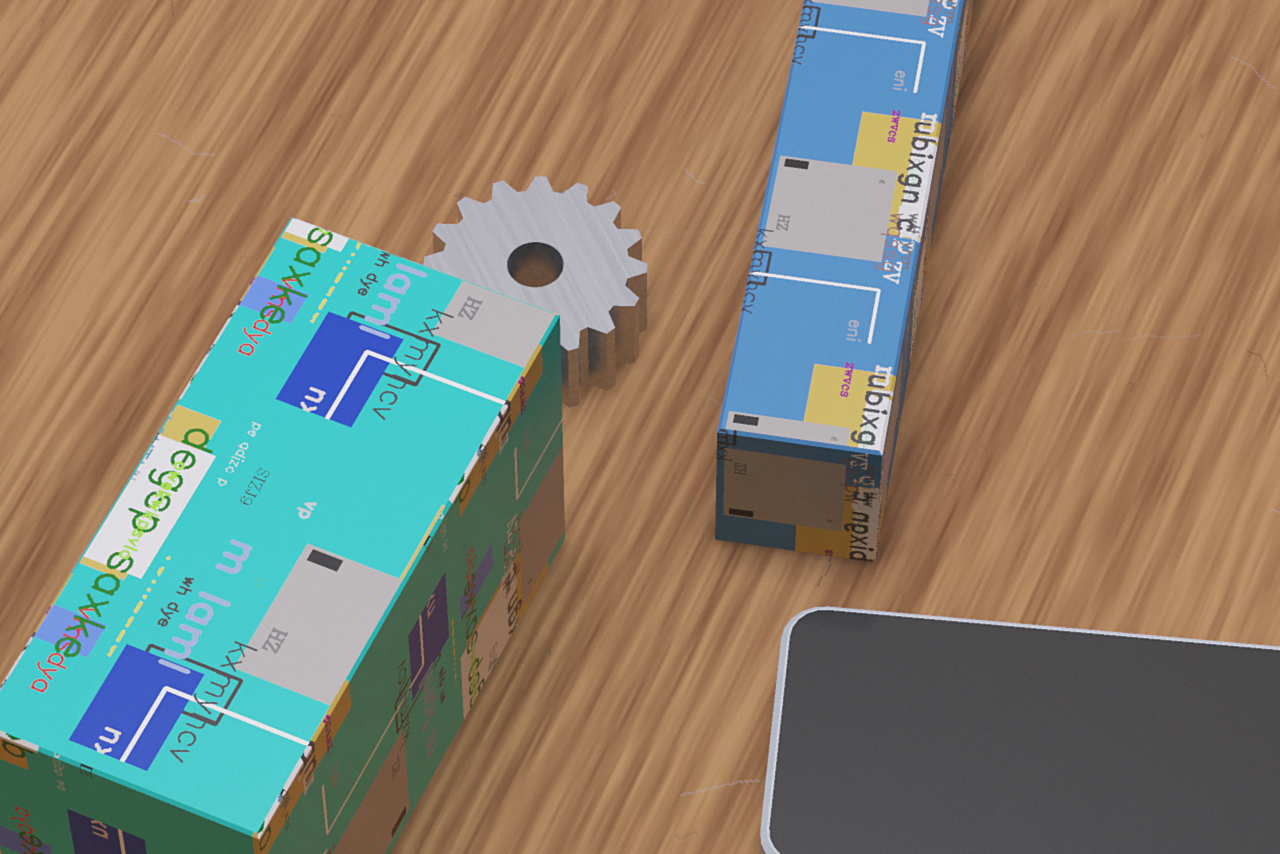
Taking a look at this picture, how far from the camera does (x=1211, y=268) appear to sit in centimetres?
129.9

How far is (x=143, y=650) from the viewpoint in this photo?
1125 mm

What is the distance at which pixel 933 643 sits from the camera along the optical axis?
1.225 m

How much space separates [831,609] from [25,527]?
19.6 centimetres

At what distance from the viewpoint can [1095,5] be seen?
1.348m

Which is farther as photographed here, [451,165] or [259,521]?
[451,165]

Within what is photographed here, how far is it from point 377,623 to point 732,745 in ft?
0.406

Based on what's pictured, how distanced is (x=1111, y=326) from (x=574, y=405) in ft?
0.444

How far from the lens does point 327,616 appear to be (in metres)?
1.130

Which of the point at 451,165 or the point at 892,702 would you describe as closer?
the point at 892,702

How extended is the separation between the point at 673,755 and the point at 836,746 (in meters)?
0.039

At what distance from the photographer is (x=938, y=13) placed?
1287 mm

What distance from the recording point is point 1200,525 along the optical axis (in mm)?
1254

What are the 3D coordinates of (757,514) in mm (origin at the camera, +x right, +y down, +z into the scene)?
(28, 21, 1239)

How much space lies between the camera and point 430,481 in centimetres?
115.0

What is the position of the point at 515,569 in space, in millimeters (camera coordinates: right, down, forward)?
(-29, 33, 1218)

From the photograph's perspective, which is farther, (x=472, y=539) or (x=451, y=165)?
(x=451, y=165)

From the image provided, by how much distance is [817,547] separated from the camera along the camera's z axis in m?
1.246

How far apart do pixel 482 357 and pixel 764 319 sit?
9.1 cm

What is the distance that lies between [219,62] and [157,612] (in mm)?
247

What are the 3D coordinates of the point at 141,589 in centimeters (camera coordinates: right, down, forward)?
(-10.9, 3.5, 113.4)
